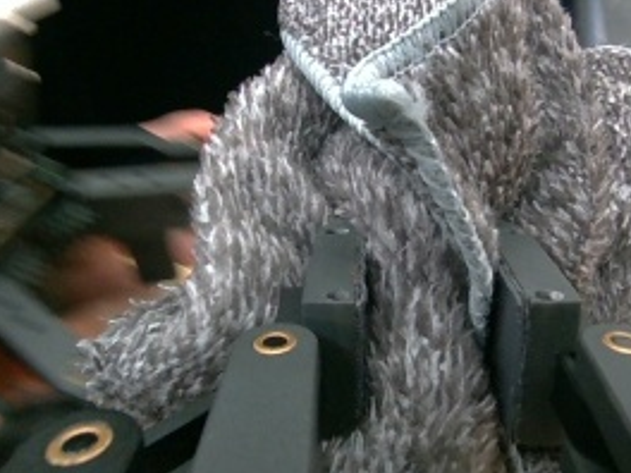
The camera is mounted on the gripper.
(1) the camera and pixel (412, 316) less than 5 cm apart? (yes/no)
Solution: no
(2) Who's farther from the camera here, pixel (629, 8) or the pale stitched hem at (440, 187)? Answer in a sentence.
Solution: Between pixel (629, 8) and the pale stitched hem at (440, 187), the more distant from the lens is pixel (629, 8).
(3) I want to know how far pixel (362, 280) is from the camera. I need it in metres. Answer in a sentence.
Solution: Seen from the camera, pixel (362, 280) lies at a depth of 0.076 m.
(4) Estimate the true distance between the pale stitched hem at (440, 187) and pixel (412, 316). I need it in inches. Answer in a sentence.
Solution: The 3D distance between the pale stitched hem at (440, 187) and pixel (412, 316) comes to 0.8 in.
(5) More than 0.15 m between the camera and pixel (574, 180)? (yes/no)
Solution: no
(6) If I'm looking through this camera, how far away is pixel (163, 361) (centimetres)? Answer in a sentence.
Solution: The distance from the camera to pixel (163, 361) is 8.7 cm.
